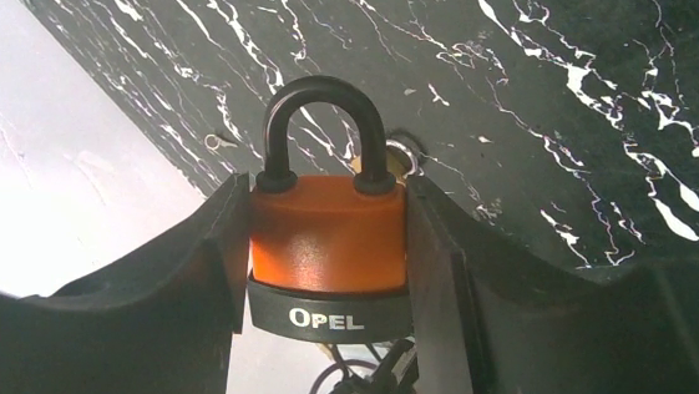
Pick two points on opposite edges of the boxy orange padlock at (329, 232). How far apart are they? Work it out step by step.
Physical size ≈ 7.1 cm
Opposite edges: (329, 77), (329, 342)
Size in pixels = 342 - 77 = 265 px
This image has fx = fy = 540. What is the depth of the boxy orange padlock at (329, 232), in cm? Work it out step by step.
Distance from the camera = focal length * physical size / size in pixels = 540 * 7.1 / 265 = 14.5 cm
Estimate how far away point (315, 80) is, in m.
0.145
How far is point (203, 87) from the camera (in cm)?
49.5
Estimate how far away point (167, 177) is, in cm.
75.6
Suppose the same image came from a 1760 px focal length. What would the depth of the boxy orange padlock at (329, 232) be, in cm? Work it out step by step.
Distance from the camera = focal length * physical size / size in pixels = 1760 * 7.1 / 265 = 47.2 cm
